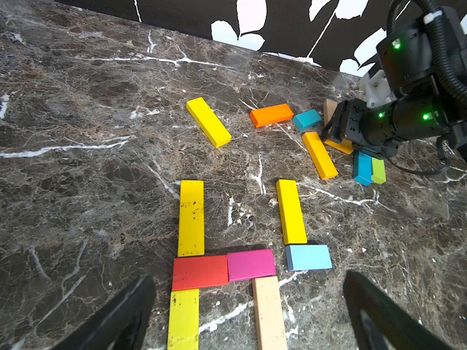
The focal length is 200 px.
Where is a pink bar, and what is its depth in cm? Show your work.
Pixel: (250, 265)
Opposite edges: (228, 267), (274, 262)
Span in pixels = √((274 - 228)² + (267 - 262)²) = 46 px
True span ≈ 5.9 cm
Depth = focal length × true span / span in pixels = 200 × 5.9 / 46 = 25.7 cm
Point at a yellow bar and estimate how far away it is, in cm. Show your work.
Pixel: (199, 110)
Opposite edges: (193, 99), (224, 144)
Span in pixels = √((224 - 193)² + (144 - 99)²) = 55 px
True span ≈ 9.3 cm
Depth = focal length × true span / span in pixels = 200 × 9.3 / 55 = 33.8 cm
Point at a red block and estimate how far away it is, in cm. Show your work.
Pixel: (197, 271)
Opposite edges: (173, 274), (227, 270)
Span in pixels = √((227 - 173)² + (274 - 270)²) = 54 px
True span ≈ 5.9 cm
Depth = focal length × true span / span in pixels = 200 × 5.9 / 54 = 21.9 cm
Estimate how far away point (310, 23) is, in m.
0.49
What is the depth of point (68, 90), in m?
0.29
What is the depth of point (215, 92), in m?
0.38
